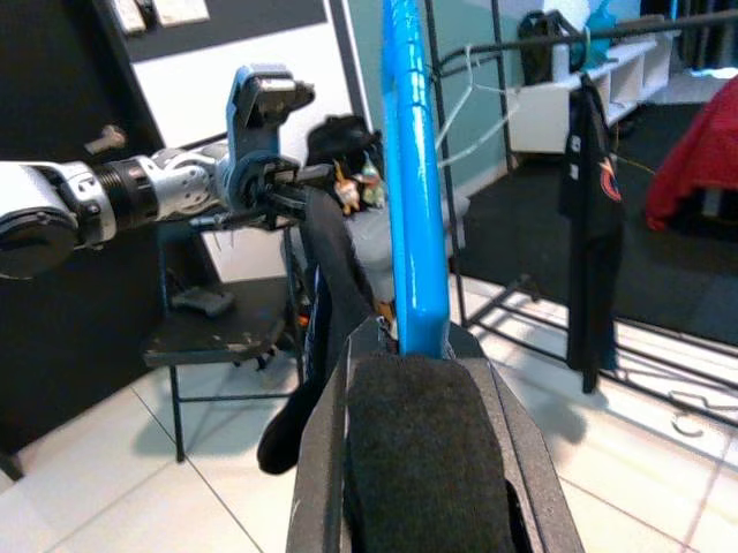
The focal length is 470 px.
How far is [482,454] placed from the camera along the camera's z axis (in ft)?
0.225

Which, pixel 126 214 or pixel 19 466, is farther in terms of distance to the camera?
pixel 19 466

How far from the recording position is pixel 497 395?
83 mm

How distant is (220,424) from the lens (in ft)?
4.386

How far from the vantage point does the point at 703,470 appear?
0.935 m

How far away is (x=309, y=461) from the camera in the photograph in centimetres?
7.5

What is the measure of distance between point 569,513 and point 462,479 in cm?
1.6

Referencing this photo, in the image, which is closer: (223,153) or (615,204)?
(223,153)

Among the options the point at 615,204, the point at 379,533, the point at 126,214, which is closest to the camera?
the point at 379,533

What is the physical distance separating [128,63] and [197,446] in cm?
104.2

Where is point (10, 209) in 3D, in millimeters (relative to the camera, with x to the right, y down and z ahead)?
(-240, -39, 310)

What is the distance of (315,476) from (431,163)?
58 mm

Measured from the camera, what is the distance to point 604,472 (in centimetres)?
97.5

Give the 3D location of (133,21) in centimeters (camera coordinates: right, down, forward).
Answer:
(-61.6, -64.2, 121.3)

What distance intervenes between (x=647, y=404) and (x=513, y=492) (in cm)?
121.1

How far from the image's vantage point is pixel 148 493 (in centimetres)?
115.6

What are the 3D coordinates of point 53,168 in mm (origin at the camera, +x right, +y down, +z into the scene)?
(-240, -75, 352)

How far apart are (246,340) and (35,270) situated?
738 mm

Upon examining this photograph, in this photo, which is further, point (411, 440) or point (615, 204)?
point (615, 204)

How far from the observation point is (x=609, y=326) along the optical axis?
3.143ft

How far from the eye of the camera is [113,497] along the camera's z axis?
1.163m

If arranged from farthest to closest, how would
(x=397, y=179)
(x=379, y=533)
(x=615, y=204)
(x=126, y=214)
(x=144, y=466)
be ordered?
(x=144, y=466) → (x=615, y=204) → (x=126, y=214) → (x=397, y=179) → (x=379, y=533)

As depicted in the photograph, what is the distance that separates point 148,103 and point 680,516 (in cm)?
157.1
